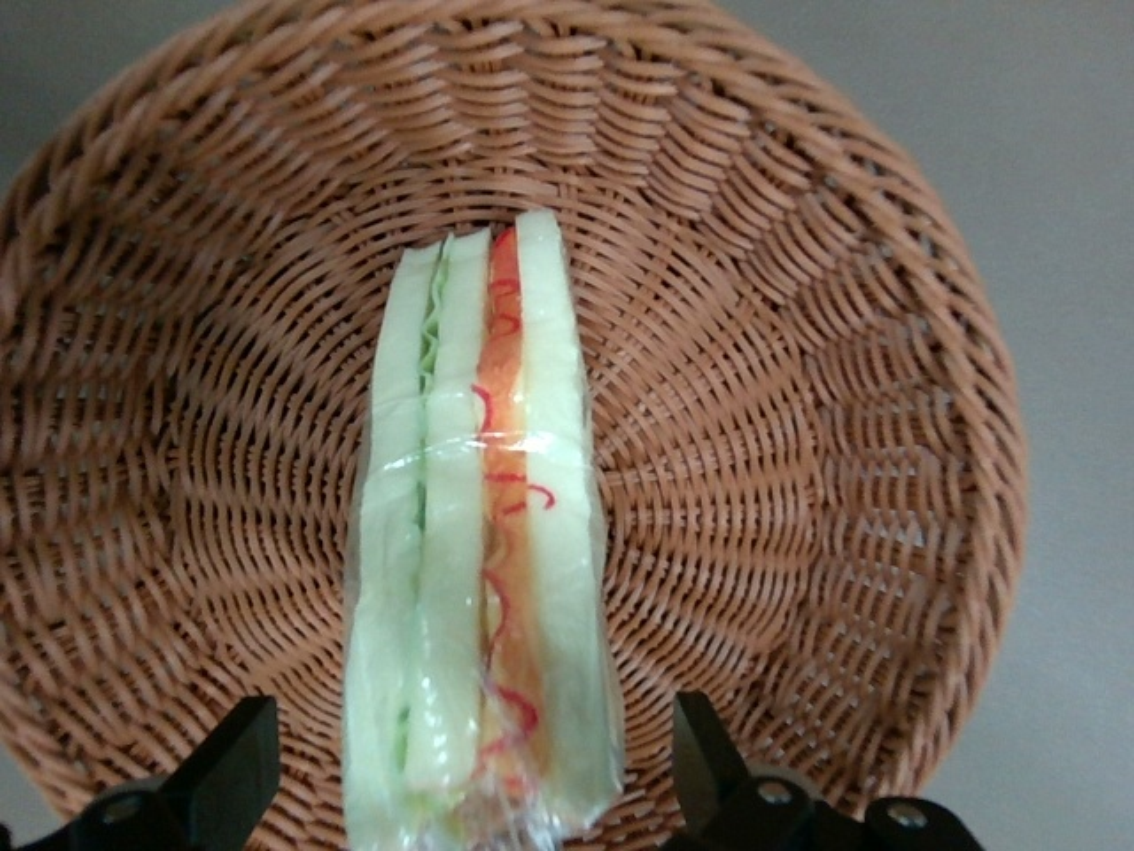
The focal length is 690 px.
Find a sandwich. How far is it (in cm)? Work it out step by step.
Pixel: (481, 552)
Endpoints: (351, 530), (603, 530)
Span in the image = 603 − 351 = 252 px
True span ≈ 5.7 cm
Depth = focal length × true span ÷ span in the image = 690 × 5.7 ÷ 252 = 15.6 cm
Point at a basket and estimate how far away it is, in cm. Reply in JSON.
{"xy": [833, 355], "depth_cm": 20.9}
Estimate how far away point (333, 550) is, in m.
0.224
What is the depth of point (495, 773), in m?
0.140
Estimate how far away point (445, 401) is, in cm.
15.7
